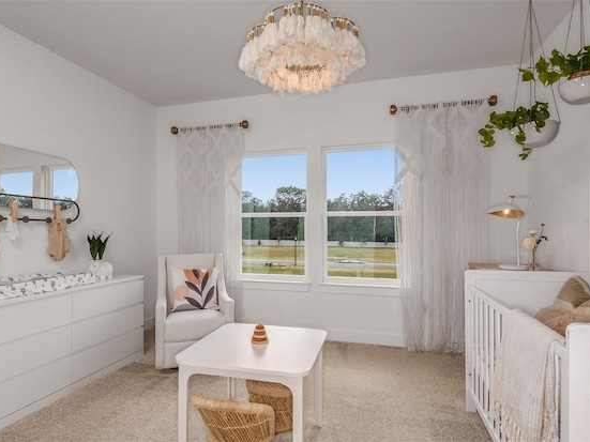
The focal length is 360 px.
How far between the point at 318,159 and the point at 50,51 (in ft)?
8.32

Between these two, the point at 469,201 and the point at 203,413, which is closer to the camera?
the point at 203,413

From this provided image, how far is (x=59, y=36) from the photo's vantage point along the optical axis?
264cm

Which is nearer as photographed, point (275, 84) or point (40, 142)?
point (275, 84)

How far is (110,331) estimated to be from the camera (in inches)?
111

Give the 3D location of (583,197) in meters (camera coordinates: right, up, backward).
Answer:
(1.82, 0.15, -2.34)

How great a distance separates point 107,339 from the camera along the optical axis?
278 cm

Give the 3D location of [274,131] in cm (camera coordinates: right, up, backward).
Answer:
(-22, 97, -385)

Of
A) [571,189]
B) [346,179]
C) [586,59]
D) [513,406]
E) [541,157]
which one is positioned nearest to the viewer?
[513,406]

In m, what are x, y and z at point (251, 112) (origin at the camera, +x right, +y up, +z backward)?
(-0.49, 1.20, -3.92)

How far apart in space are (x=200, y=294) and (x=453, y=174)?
2.55 m

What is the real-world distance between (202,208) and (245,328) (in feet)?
6.57

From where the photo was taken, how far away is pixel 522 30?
272 cm

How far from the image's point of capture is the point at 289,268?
392 centimetres

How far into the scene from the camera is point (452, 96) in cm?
343

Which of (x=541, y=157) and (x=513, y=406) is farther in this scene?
(x=541, y=157)

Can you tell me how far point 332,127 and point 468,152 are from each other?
1296mm

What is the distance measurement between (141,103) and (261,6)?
2239 millimetres

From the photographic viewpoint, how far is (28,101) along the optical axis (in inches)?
105

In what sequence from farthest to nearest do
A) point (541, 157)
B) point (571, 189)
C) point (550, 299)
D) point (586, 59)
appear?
point (541, 157) > point (571, 189) > point (550, 299) > point (586, 59)

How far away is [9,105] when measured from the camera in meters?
2.51

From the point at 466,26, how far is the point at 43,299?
11.5 ft

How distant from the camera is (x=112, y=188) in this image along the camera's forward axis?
3544mm
